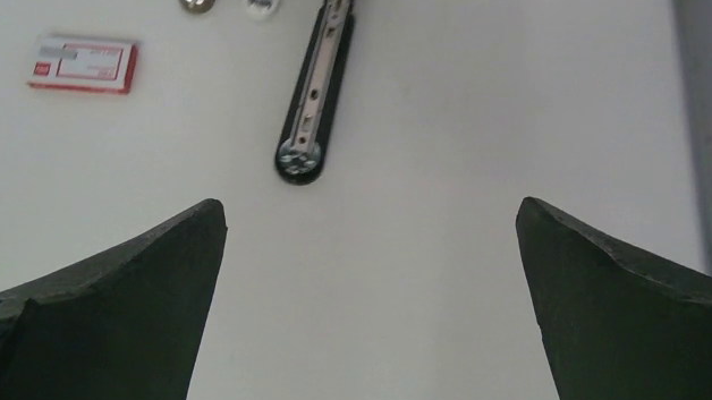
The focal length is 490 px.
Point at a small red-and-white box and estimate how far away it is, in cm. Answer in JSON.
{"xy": [83, 64], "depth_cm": 36.4}
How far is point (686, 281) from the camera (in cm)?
8.4
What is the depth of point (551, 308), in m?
0.121
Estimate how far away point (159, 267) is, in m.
0.103
